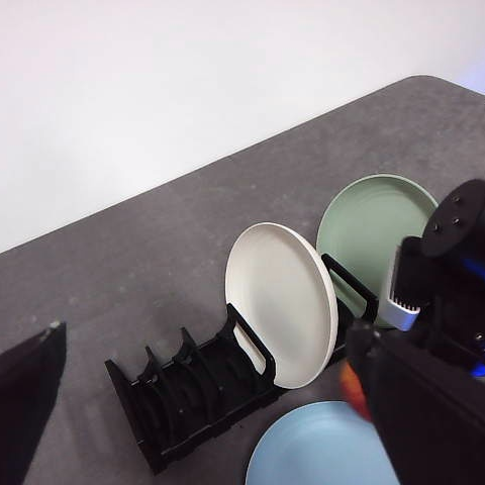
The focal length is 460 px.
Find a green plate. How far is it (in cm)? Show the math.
Pixel: (379, 209)
Edges: (344, 265), (403, 178)
Size in pixels = sqrt((403 - 344)**2 + (265 - 178)**2) = 105 px
True size ~ 14.0 cm
Depth = focal length * true size / size in pixels = 460 * 14.0 / 105 = 61.3 cm
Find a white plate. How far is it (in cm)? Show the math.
Pixel: (278, 282)
Edges: (245, 231), (324, 366)
Size in pixels = sqrt((324 - 245)**2 + (366 - 231)**2) = 156 px
True size ~ 19.3 cm
Depth = focal length * true size / size in pixels = 460 * 19.3 / 156 = 56.9 cm
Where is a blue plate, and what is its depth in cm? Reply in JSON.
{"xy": [320, 444], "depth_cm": 52.1}
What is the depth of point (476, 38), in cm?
115.0
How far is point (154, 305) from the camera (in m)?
0.714
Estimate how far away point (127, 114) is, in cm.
82.0
